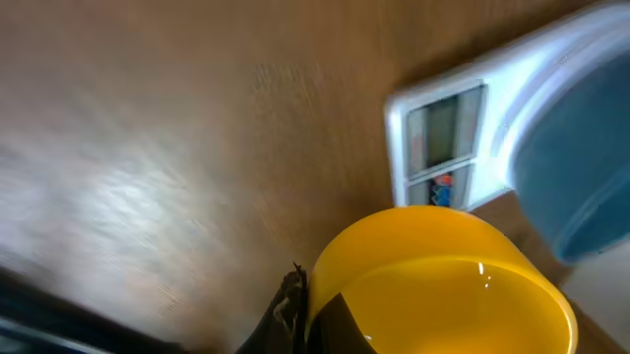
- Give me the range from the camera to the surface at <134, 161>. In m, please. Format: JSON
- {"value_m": 0.171}
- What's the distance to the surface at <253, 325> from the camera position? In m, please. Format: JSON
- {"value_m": 0.340}
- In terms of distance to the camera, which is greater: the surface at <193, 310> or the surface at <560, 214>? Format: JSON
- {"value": "surface at <193, 310>"}
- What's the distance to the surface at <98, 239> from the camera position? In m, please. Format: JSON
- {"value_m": 0.195}
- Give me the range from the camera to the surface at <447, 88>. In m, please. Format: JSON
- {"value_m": 0.197}
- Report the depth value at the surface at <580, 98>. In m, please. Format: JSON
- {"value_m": 0.191}
